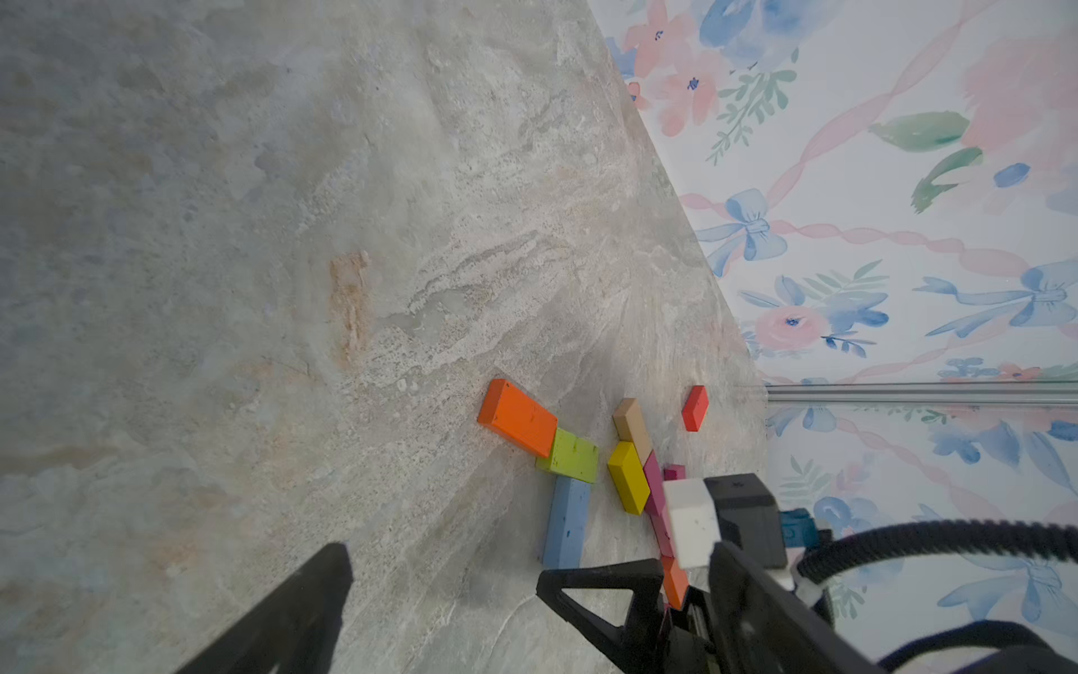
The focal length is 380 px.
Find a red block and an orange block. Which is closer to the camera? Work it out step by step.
Red block: pixel (694, 410), depth ≈ 47.9 cm
Orange block: pixel (511, 413), depth ≈ 24.0 cm
Depths: 24.0 < 47.9
Answer: orange block
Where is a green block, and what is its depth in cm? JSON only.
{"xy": [574, 455], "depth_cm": 28.5}
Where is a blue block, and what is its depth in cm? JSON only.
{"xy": [563, 551], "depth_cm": 26.8}
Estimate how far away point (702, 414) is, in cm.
49.7
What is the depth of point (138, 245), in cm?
13.4
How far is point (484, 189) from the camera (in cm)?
25.6
